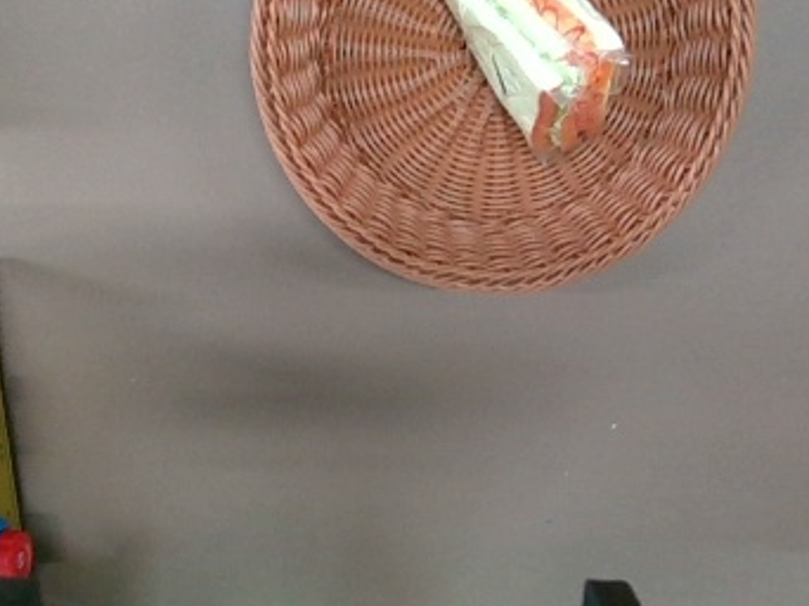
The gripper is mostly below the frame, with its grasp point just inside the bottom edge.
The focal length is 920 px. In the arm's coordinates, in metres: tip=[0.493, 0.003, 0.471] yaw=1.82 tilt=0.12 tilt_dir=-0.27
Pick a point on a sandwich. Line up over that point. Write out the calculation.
Sandwich: pixel (526, 31)
Where the gripper would land: (404, 193)
Gap right in the picture ≈ 0.068 m
Gap up in the picture ≈ 0.099 m
Picture right, in the arm's axes = (cos(yaw), sin(yaw)) = (cos(1.82), sin(1.82)) = (-0.247, 0.969)
Picture up, in the arm's axes = (-sin(yaw), cos(yaw)) = (-0.969, -0.247)
Move = gap right × picture right + gap up × picture up = 0.068 × (-0.247, 0.969) + 0.099 × (-0.969, -0.247) = (-0.113, 0.041) m
Target = tip + move = (0.493, 0.003) + (-0.113, 0.041) = (0.380, 0.044) m
Distance to move = √((-0.113)² + 0.041²) = 0.120 m
Lined up before moving (within 0.02 m)? 0.120 ≥ 0.02, so no
